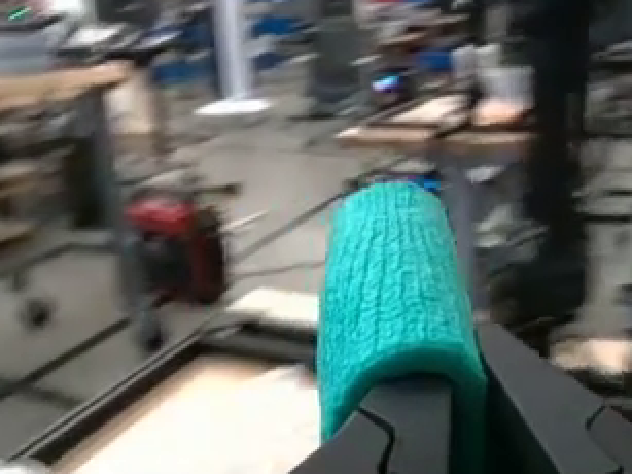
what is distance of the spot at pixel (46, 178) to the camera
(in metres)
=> 2.735 m
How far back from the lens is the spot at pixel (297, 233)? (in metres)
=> 3.618 m
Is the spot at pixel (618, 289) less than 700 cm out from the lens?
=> Yes
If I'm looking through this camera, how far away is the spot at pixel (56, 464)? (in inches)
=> 24.0 in
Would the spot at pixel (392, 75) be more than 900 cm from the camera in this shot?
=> No
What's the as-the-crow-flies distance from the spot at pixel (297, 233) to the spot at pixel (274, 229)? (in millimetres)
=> 158 mm
